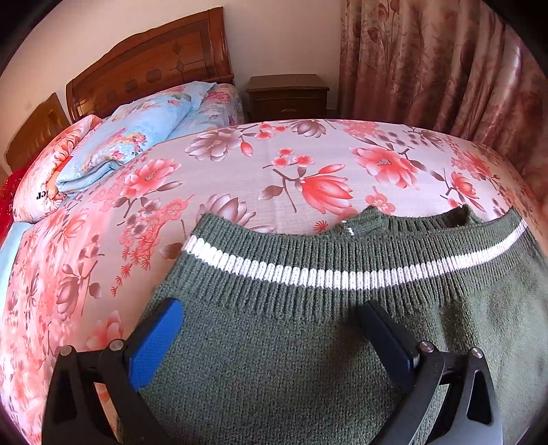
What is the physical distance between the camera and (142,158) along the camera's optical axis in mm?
252

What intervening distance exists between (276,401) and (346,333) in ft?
0.170

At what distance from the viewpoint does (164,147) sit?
262mm

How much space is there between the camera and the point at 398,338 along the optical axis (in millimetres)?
68

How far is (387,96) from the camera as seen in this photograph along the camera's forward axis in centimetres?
64.5

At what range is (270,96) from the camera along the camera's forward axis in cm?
100.8

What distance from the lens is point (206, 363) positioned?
94mm

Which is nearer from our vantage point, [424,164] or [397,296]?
[397,296]

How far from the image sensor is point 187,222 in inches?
6.96

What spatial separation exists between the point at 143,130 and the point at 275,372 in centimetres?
77.1

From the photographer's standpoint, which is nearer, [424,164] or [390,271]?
[390,271]

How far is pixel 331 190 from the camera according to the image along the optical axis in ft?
0.612

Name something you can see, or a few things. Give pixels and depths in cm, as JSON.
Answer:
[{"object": "floral-sheeted bed", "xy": [308, 164], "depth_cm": 20.9}]

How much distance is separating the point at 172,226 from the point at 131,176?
0.446ft

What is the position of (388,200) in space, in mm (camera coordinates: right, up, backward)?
(111, 35, -175)

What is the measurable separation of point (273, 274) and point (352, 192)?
0.116 meters

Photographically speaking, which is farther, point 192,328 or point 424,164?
point 424,164

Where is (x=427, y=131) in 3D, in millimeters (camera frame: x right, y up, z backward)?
(270, 183, -255)
